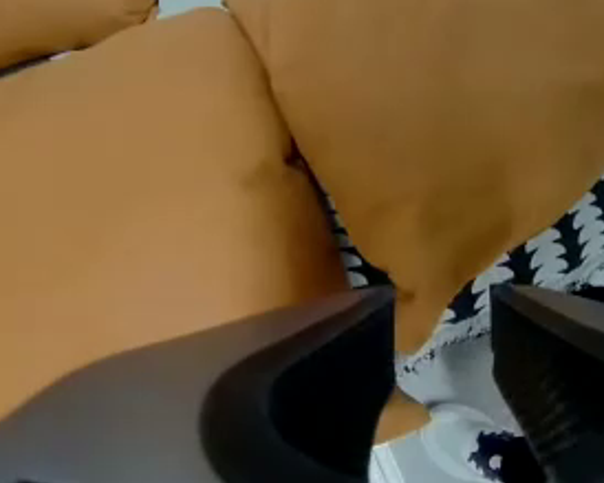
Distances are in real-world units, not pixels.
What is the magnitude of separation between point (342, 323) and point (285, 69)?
187 millimetres

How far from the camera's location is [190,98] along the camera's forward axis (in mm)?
227

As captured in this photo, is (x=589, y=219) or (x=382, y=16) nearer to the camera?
(x=382, y=16)

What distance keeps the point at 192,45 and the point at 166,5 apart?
0.273 m

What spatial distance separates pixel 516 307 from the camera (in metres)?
0.076

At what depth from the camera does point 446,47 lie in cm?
16.5

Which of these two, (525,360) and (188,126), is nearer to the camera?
(525,360)

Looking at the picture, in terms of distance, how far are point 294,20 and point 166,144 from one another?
0.127m

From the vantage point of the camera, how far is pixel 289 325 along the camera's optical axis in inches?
3.40

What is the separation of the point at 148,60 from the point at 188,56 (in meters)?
0.033

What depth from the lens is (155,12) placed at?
42.3cm

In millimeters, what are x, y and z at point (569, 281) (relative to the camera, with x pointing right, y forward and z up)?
(267, 284, -62)

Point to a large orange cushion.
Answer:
(486, 87)

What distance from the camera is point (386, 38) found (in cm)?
18.4

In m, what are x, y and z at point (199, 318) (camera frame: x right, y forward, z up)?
(-0.053, 0.189, -0.040)

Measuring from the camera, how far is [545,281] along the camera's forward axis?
271mm

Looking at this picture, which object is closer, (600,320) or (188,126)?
(600,320)

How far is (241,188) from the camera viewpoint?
0.201 m
